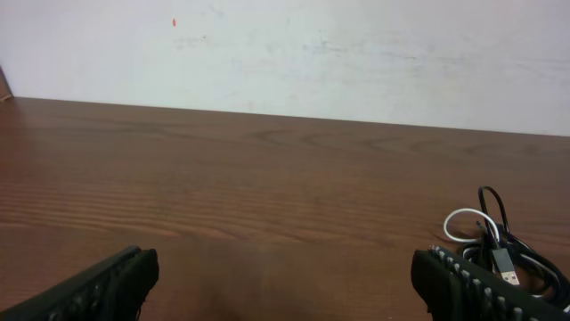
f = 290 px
Input: What is the depth gap between the gripper fingertips and the wooden side board at (286, 208), along the approach direction only? Round it. Reply in plain English.
Output: Along the tool axis, the wooden side board at (286, 208) sits beyond the tool tip by 0.23 meters.
